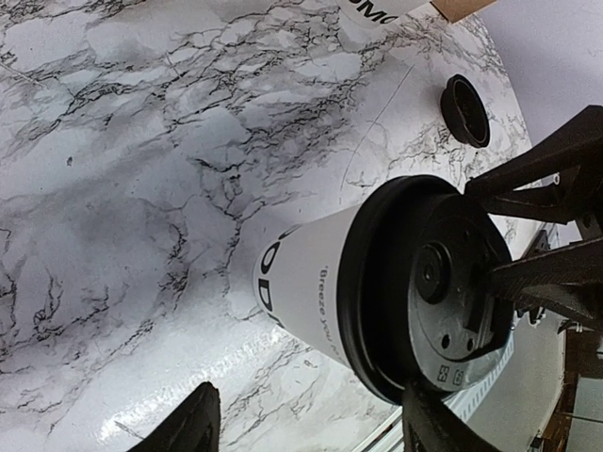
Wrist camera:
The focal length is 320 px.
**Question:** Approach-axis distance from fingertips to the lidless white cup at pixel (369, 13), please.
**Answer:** Approx. 235 millimetres

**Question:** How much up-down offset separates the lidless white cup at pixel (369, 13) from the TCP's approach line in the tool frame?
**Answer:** 167 millimetres up

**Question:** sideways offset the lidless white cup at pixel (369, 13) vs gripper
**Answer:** 55 millimetres right

